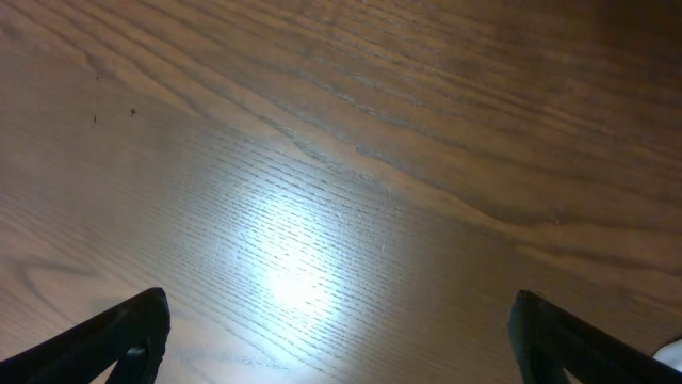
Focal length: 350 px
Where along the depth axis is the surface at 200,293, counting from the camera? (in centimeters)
30.0 cm

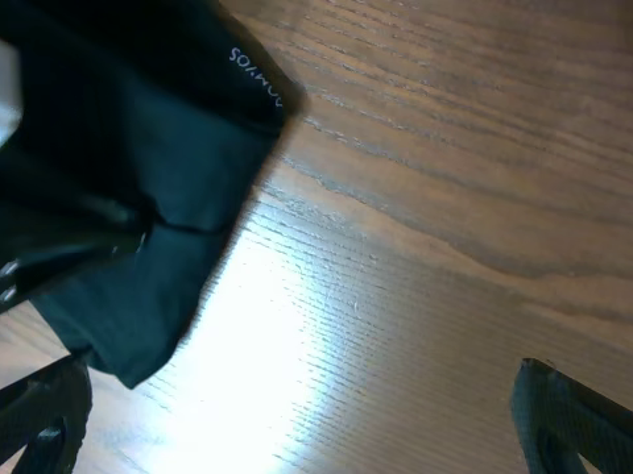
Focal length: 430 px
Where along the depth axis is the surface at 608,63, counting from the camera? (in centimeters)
19.9 cm

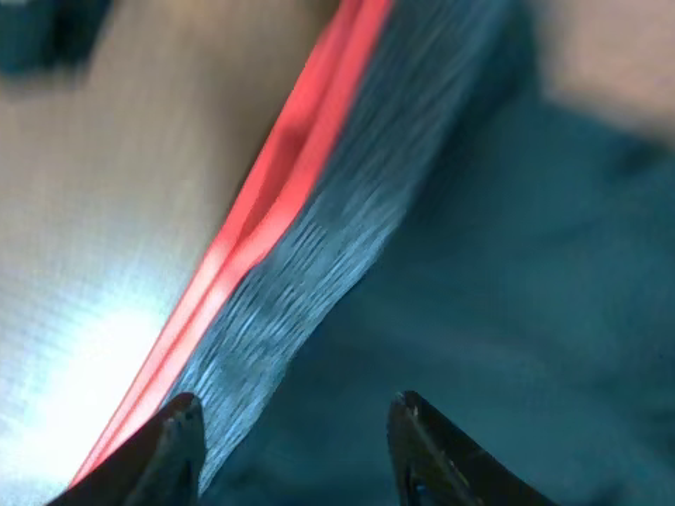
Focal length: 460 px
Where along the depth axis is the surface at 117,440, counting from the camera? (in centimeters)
18.4 cm

